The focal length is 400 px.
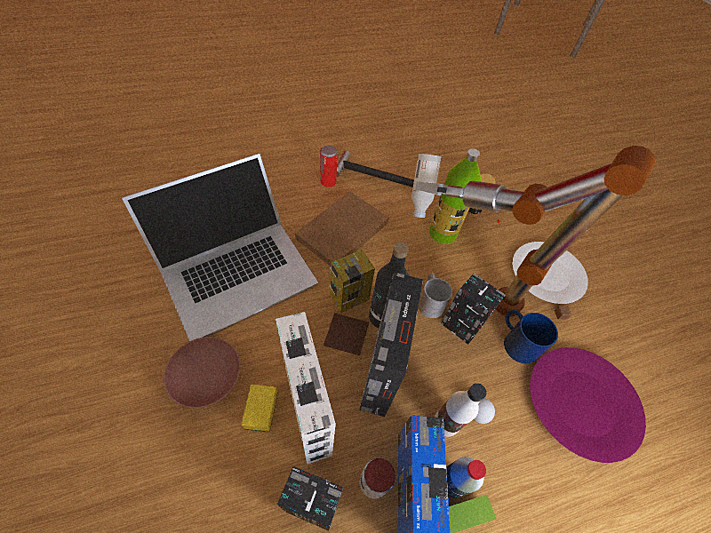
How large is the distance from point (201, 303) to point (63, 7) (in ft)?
5.967

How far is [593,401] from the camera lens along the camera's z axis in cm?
97.6

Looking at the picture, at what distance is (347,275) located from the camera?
956mm

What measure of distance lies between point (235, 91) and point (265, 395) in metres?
1.234

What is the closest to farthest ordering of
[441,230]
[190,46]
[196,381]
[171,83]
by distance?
[196,381] → [441,230] → [171,83] → [190,46]

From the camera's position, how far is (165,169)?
1.330 meters

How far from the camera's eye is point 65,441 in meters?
0.854

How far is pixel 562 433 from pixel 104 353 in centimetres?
108.6

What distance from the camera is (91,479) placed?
32.20 inches

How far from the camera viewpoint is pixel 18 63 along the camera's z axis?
5.273 feet

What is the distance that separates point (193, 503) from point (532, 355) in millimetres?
816

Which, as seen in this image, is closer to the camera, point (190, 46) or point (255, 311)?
point (255, 311)

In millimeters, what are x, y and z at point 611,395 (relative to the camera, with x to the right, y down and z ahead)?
(624, 316, 988)

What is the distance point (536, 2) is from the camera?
7.452 ft

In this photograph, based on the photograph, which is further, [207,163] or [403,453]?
[207,163]

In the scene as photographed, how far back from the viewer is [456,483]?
2.448 feet

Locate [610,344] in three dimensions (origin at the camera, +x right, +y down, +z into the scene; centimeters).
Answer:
(67.6, 20.6, 107.3)

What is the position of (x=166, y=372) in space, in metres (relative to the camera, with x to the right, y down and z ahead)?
(-0.427, 0.240, 0.915)

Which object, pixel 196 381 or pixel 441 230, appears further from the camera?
pixel 441 230

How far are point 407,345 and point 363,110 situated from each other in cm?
114.9

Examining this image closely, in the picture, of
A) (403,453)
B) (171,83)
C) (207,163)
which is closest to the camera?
(403,453)

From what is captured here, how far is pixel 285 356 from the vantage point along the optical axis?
0.699 m

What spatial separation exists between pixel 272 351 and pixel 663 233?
4.234 feet
